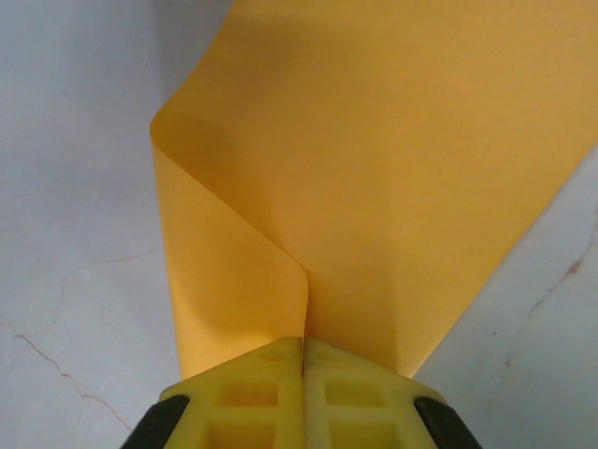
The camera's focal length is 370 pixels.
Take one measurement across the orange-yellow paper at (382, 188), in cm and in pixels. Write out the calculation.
Actual size ≈ 10.8 cm
Opposite edges: (158, 188), (557, 188)
Size in the image = 557 − 158 = 399 px
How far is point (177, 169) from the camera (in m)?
0.116
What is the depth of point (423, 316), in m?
0.083
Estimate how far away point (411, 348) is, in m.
0.085
